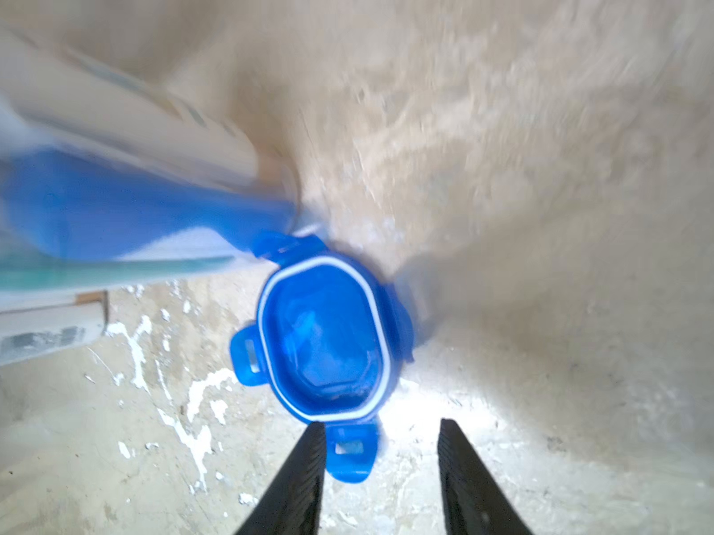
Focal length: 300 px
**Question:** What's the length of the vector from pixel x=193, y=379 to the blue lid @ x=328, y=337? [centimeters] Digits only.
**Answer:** 12.6

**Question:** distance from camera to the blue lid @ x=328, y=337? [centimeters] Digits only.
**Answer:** 16.0

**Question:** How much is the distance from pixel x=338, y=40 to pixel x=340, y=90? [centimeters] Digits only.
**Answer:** 2.2

